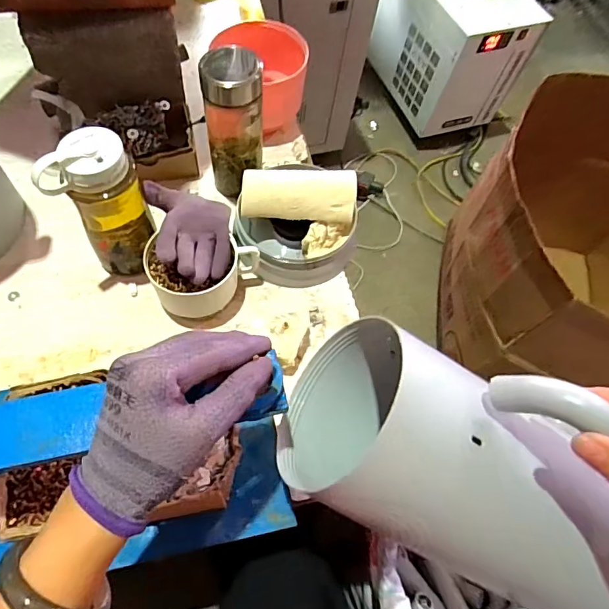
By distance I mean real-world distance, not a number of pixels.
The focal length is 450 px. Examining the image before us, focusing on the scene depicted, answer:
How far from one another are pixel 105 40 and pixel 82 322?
36.1 centimetres

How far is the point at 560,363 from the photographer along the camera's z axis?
2.910ft

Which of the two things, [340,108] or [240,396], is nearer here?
[240,396]

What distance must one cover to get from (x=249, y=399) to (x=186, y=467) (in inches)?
2.11

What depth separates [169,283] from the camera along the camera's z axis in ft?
1.697

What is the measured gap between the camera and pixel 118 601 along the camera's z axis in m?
0.943

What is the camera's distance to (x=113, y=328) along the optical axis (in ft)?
1.810

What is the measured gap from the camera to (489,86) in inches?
60.12

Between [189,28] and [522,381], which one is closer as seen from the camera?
[522,381]

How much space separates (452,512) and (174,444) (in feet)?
0.664

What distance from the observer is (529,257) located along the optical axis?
84.0cm

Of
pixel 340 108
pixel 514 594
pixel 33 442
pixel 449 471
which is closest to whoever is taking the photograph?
pixel 449 471

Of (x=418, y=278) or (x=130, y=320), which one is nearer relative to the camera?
(x=130, y=320)

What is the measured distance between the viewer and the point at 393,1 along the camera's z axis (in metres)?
1.540

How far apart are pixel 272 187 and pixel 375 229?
38.55 inches

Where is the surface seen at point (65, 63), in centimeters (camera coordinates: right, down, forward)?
(-31.6, -31.8, 56.2)

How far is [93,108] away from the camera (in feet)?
2.101

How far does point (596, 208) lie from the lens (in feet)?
4.703

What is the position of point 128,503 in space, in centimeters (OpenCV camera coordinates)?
(-10.0, 11.2, 25.1)

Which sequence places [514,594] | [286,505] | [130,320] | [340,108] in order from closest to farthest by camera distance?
[514,594] → [286,505] → [130,320] → [340,108]

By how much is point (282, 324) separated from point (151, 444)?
13.15 inches

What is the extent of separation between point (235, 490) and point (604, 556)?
318 millimetres

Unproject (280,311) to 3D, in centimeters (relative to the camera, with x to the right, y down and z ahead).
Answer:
(-3.3, 0.8, 58.4)
